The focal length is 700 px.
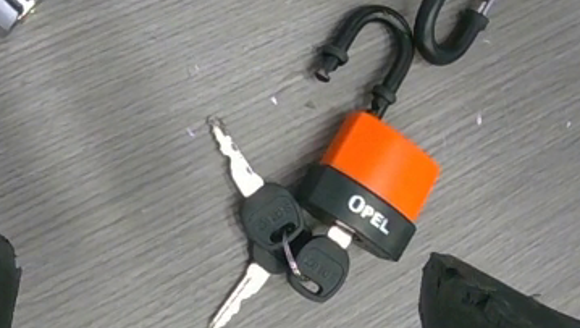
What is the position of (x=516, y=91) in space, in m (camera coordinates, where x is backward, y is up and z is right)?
(-0.313, 0.031, 0.098)

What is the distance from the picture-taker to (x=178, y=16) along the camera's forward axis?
0.248 meters

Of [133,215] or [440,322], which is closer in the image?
[440,322]

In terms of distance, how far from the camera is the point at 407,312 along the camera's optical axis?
0.302 metres

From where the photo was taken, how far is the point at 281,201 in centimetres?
26.0

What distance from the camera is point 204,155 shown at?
0.844ft

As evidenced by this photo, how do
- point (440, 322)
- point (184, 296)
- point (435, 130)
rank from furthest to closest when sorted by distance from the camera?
point (435, 130) → point (184, 296) → point (440, 322)

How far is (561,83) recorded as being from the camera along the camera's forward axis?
1.058 feet

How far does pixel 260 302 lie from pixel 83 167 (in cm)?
8.8

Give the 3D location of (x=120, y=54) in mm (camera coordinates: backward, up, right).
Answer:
(-241, 38, -60)

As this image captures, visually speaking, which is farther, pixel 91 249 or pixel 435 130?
pixel 435 130

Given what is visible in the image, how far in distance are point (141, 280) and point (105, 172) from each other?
0.042 metres

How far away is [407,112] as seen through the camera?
0.291 meters

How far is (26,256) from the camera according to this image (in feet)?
0.769

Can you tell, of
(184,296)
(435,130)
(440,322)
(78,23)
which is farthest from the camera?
(435,130)

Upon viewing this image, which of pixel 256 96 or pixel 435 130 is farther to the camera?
pixel 435 130

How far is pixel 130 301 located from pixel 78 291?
0.064 feet

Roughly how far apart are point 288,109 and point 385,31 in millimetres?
52

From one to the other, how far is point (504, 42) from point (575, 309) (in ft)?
0.438

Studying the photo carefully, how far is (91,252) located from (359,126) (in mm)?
109

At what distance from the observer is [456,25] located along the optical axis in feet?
0.969

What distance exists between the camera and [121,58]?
241 mm

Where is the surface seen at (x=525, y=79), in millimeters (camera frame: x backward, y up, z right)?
(-314, 36, 102)
